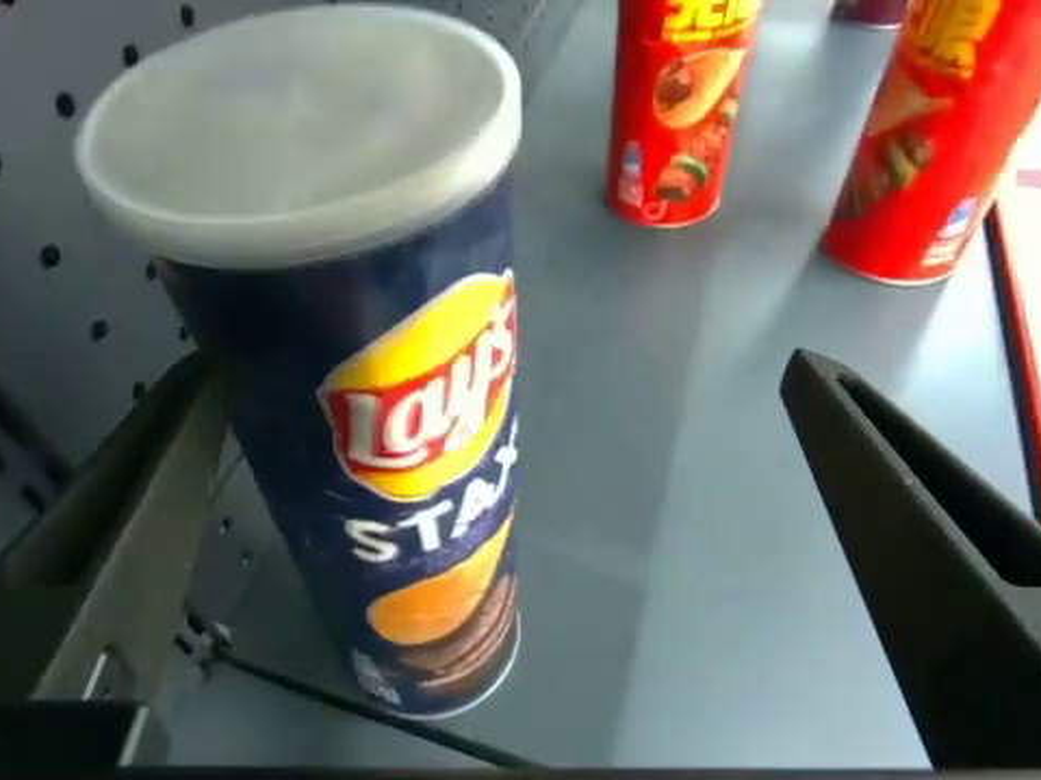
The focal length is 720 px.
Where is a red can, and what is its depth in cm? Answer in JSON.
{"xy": [686, 40], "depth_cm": 33.1}
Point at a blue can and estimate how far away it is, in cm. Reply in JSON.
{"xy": [335, 252], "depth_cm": 9.8}
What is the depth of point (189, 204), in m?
0.098
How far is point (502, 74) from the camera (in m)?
0.113
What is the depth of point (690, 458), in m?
0.318
